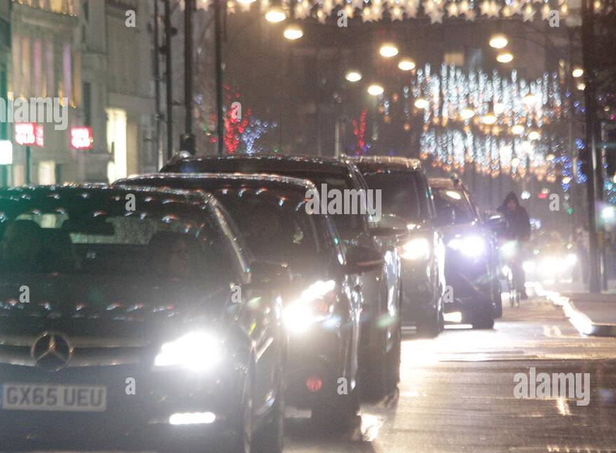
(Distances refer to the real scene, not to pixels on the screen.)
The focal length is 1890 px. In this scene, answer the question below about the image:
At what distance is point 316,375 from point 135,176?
2.90 meters

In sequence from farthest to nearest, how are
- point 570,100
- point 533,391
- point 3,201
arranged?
point 570,100, point 533,391, point 3,201

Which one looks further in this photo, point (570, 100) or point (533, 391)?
point (570, 100)

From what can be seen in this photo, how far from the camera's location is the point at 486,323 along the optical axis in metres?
24.2

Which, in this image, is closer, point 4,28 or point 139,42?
point 4,28

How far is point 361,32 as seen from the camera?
53.1m

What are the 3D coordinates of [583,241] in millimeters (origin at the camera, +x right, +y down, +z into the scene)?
(7905, 426, 54173)

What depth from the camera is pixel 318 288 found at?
11.5 metres

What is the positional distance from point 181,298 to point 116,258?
91cm

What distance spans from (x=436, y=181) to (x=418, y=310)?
6.03 meters

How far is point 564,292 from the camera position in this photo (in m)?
40.9

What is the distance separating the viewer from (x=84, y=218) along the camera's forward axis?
10126 mm

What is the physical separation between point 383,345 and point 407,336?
303 inches

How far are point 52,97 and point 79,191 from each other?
56.5 meters

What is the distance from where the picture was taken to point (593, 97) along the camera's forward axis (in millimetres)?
36635

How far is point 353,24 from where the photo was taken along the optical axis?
250 ft

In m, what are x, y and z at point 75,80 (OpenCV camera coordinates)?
(-8.41, -5.27, 68.70)

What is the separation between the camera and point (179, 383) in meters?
8.91

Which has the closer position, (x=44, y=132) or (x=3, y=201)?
(x=3, y=201)

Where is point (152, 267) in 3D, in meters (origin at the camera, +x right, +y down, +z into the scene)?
(-0.80, 0.21, 9.72)

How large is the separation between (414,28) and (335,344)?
53.4 metres

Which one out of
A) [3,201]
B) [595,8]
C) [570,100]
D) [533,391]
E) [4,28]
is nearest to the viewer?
[3,201]

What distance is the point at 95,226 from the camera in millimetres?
10156
